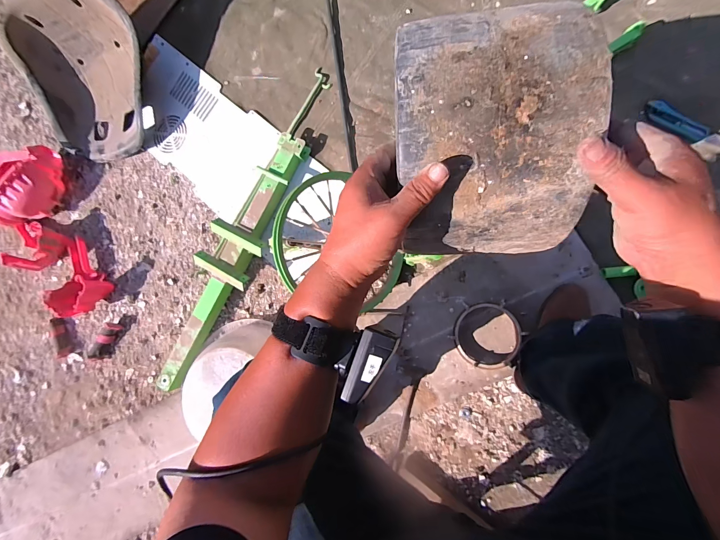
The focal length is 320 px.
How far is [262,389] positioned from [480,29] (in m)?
0.357

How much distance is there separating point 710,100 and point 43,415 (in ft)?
6.359

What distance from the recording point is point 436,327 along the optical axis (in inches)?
30.35

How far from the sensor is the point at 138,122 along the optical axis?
889mm

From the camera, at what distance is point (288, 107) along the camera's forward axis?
2.905ft

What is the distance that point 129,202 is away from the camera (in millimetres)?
961

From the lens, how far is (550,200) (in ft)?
0.913

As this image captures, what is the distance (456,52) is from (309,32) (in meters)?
0.824

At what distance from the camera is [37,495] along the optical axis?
0.914 metres

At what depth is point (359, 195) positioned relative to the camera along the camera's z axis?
275 millimetres

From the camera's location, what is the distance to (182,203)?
939mm

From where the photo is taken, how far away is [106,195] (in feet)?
3.169

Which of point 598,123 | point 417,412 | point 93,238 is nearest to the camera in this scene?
point 598,123

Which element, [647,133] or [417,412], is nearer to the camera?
[647,133]

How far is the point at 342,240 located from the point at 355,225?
18 mm

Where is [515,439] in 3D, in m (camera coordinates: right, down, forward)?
(0.353, 0.386, 0.722)

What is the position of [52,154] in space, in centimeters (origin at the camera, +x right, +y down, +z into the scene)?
(-88.3, -33.1, 91.4)

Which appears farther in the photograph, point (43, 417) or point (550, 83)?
point (43, 417)

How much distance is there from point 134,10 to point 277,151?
0.666m

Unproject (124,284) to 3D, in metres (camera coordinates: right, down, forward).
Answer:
(-0.695, 0.042, 0.937)

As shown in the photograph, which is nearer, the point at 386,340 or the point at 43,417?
the point at 386,340

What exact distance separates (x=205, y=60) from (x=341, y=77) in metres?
0.416

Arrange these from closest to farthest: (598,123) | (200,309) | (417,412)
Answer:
(598,123)
(417,412)
(200,309)
